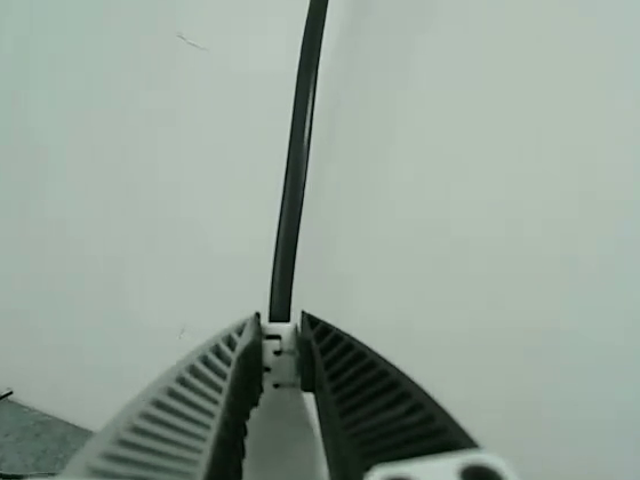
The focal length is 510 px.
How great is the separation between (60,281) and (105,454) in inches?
21.75

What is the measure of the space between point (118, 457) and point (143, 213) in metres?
0.49

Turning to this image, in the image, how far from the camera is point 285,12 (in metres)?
0.49

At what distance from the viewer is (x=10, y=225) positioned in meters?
0.57

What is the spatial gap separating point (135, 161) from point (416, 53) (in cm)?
30.2

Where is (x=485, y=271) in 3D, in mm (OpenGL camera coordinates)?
(166, -32, -521)

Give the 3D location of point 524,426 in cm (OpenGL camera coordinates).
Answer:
(21.4, -19.6, -54.4)

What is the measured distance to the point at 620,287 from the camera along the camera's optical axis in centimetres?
49.4

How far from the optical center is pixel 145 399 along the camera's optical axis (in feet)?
0.31

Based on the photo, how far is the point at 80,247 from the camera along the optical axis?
0.56 m

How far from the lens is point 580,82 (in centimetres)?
46.5

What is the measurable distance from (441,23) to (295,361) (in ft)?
1.46

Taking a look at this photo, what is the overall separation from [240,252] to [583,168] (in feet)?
1.11

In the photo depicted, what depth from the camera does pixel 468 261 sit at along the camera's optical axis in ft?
1.71

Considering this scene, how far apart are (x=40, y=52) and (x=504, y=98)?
46.3cm

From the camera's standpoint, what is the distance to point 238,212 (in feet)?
1.73

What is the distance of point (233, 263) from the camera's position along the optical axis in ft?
1.76

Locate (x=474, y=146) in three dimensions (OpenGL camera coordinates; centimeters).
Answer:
(15.0, 9.0, -50.2)
